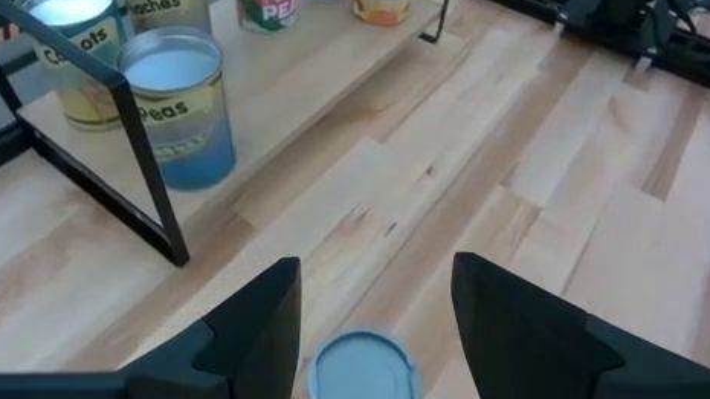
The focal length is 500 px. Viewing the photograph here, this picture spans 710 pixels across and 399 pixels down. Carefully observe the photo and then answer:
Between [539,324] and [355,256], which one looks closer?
[539,324]

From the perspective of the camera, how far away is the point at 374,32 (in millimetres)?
526

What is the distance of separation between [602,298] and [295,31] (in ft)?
1.248

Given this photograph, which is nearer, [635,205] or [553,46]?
[635,205]

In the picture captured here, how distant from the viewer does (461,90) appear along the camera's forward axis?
54.8cm

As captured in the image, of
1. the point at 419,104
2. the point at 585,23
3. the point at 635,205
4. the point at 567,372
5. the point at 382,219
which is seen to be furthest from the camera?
the point at 585,23

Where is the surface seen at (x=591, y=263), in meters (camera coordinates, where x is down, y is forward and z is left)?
(0.053, 0.422, -0.197)

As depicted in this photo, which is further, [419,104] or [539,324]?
[419,104]

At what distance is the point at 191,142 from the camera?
0.332m

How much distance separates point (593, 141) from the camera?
51.6 centimetres

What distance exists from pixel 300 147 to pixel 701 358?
0.365m

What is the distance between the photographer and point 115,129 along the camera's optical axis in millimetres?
403

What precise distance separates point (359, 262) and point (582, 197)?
22.3 cm

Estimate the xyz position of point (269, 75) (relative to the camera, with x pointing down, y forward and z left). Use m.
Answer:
(-0.117, 0.464, 0.082)

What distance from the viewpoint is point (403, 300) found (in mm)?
385

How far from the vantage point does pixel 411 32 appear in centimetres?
53.3

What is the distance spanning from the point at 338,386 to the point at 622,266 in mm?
274

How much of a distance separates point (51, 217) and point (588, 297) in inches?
17.45

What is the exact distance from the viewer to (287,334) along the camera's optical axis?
0.286 feet

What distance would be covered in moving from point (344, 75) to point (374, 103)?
59 millimetres

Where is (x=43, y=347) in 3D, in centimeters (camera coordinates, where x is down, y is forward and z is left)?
(10.3, 33.3, 21.7)

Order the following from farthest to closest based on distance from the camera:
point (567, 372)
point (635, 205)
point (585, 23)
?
point (585, 23), point (635, 205), point (567, 372)

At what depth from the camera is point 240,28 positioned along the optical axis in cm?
50.9
